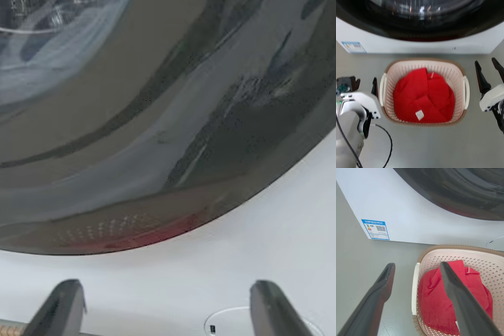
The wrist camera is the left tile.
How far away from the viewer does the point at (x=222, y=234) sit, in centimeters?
32.6
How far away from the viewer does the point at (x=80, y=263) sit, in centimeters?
39.4
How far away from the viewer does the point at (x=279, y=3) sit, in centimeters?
18.3
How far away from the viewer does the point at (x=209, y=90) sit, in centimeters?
21.5
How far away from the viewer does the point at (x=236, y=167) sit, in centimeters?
23.3
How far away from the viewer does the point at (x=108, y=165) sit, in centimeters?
26.5
